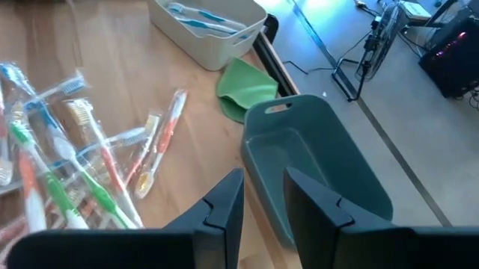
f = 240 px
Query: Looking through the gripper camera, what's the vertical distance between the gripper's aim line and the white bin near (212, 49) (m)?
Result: 0.047 m up.
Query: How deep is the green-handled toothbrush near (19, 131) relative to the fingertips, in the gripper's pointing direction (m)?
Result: 0.146 m.
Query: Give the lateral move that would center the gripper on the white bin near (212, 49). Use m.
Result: 0.063 m to the left.
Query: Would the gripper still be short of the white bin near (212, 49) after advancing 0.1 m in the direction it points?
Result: Yes.
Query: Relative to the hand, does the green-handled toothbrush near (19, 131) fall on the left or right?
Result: Left.
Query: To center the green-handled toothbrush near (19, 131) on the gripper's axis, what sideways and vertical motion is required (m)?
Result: 0.252 m to the left; 0.032 m down.
